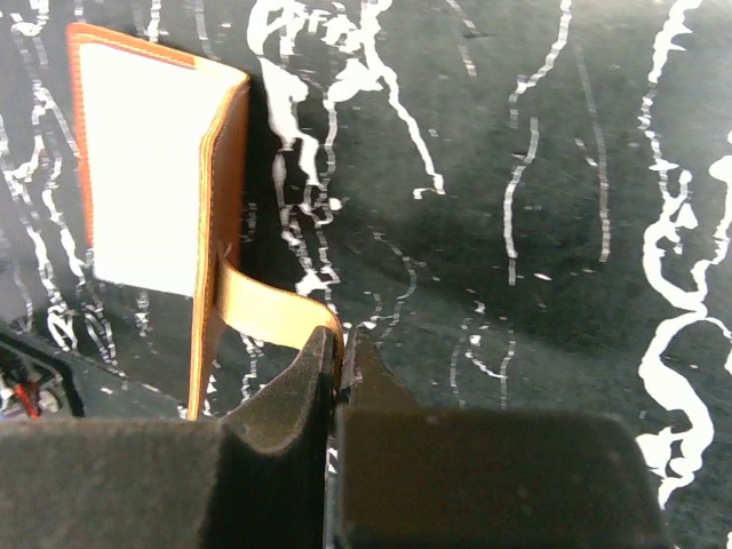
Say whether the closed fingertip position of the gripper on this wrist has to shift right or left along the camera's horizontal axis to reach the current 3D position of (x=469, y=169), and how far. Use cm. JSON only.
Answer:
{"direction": "right", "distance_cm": 4.1}

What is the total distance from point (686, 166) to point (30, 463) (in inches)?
6.00

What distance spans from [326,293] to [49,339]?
25.8cm

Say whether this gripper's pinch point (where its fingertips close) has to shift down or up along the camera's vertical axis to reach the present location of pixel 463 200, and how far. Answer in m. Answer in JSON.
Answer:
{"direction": "up", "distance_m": 0.044}

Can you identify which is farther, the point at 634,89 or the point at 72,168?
the point at 72,168

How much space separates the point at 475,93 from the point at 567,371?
0.322 ft

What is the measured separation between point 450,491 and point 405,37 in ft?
0.493

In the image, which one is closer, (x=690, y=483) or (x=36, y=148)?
(x=690, y=483)

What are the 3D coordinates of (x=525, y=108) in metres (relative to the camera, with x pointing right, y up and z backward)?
(0.047, 0.049, -0.145)

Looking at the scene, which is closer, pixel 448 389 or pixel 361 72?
pixel 361 72

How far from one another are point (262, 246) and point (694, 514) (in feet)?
0.630

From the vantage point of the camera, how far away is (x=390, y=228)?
18.3 cm

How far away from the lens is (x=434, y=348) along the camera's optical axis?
0.639 ft

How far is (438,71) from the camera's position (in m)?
0.152

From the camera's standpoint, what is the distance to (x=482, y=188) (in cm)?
16.0

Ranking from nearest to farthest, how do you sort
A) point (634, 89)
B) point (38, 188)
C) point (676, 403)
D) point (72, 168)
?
point (634, 89) < point (676, 403) < point (72, 168) < point (38, 188)

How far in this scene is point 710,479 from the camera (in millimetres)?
162

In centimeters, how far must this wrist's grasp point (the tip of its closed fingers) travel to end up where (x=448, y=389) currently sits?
7.0

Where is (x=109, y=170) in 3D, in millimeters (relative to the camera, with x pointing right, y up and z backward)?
(-110, 45, -213)

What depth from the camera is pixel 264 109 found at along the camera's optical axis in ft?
0.618

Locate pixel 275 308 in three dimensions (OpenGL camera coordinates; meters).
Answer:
(-0.029, -0.011, -0.159)

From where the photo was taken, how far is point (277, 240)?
0.211m

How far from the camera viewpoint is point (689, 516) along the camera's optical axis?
171 millimetres

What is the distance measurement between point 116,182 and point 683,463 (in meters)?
0.244

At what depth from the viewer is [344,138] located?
177mm

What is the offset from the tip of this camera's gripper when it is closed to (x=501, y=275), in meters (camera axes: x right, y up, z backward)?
(0.053, 0.019, -0.020)

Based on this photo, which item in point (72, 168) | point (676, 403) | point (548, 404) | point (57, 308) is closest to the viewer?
point (676, 403)
